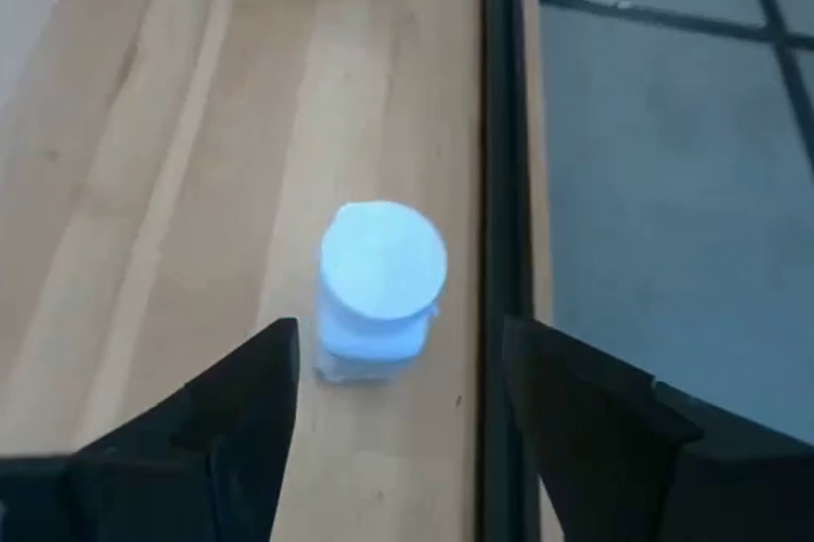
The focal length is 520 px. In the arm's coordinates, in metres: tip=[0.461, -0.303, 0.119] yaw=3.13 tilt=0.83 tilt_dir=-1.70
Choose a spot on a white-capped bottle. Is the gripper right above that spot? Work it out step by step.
White-capped bottle: pixel (380, 293)
Going straight down, the gripper lands at: (348, 425)
Offset right in the image ≈ 0.000 m
Offset up in the image ≈ 0.026 m
Image right, in the arm's axes = (cos(yaw), sin(yaw)) = (cos(3.13), sin(3.13)) = (-1.000, 0.012)
Image up, in the arm's axes = (-sin(yaw), cos(yaw)) = (-0.012, -1.000)
Move = offset right × image right + offset up × image up = 0.000 × (-1.000, 0.012) + 0.026 × (-0.012, -1.000) = (0.000, -0.026) m
Goal = tip + move = (0.461, -0.303) + (0.000, -0.026) = (0.461, -0.329) m
Length of the move = √(0.000² + (-0.026)²) = 0.026 m
Lined up (within 0.02 m)? 0.026 ≥ 0.02, so no
